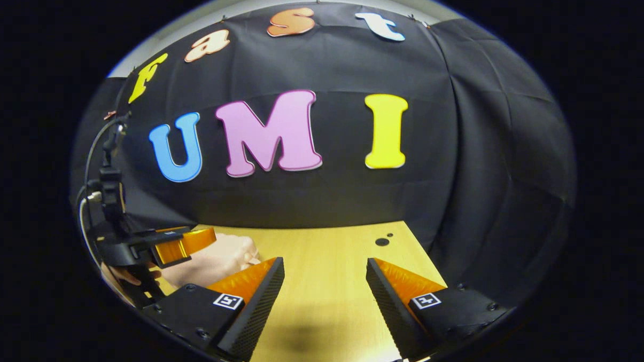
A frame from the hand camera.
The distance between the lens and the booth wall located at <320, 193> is 646 mm.
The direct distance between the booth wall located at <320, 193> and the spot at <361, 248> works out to 284 mm.
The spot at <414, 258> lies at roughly 480 mm from the camera.
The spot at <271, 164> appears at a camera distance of 583 mm.
